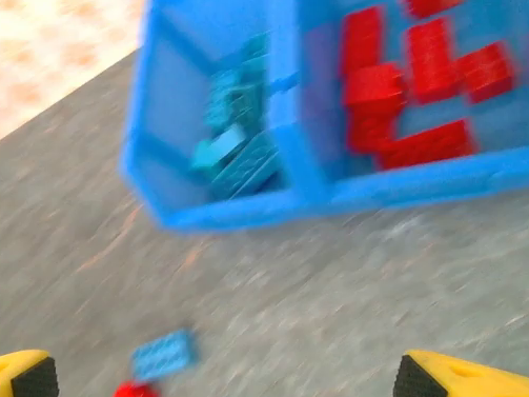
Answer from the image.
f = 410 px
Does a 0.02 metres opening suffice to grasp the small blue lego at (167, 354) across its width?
No.
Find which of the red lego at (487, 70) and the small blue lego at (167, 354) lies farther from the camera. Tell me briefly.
The small blue lego is further.
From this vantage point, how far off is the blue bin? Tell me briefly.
Approximately 0.421 metres.
